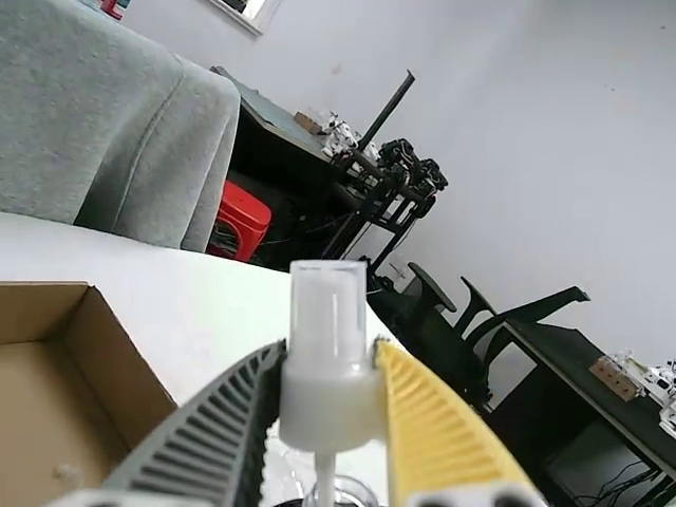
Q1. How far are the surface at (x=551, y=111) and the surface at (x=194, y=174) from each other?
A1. 2.22 m

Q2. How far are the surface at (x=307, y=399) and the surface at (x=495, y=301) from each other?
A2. 2.33 m

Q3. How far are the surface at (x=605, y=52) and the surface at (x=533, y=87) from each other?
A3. 0.34 m

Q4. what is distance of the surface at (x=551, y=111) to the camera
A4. 2.33 m

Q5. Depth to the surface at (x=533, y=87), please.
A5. 2.40 m

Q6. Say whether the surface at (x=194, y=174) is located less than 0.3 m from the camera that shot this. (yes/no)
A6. no

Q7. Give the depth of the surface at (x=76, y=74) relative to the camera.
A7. 0.40 m

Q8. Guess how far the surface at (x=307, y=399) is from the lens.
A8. 0.11 m

